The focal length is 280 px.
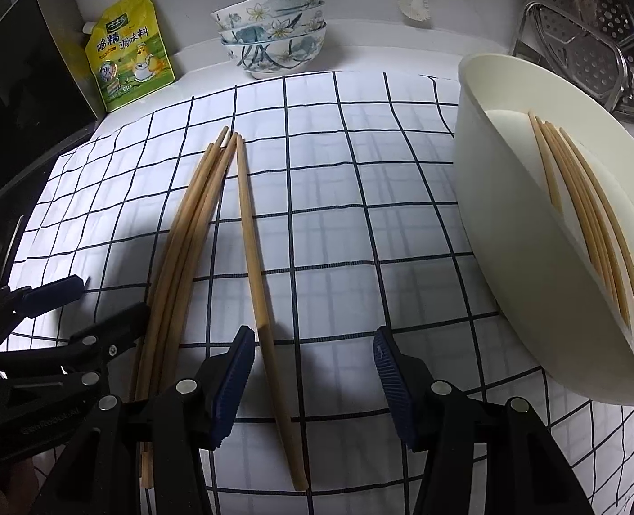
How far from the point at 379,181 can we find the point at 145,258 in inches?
6.59

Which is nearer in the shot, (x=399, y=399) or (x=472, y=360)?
(x=399, y=399)

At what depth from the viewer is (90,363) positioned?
7.6 centimetres

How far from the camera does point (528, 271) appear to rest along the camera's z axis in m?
0.09

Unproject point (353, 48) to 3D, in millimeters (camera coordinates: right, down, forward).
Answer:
(53, -300, 310)

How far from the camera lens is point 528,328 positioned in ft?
0.34

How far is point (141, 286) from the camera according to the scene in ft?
0.50

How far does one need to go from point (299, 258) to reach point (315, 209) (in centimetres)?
3.5

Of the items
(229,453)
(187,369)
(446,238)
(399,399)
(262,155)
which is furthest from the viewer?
(262,155)

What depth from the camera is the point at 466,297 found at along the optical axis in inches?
5.43

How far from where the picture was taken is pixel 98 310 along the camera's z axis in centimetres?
14.5

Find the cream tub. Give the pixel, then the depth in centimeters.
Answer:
(515, 252), 9.5 centimeters

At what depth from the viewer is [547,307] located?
0.272 ft

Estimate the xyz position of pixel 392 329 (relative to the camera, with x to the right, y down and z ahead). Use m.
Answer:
(0.038, 0.036, 0.133)

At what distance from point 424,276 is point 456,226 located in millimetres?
45

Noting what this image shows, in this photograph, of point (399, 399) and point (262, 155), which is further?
point (262, 155)

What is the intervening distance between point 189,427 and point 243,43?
0.30m

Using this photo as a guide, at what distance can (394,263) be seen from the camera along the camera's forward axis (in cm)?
15.0
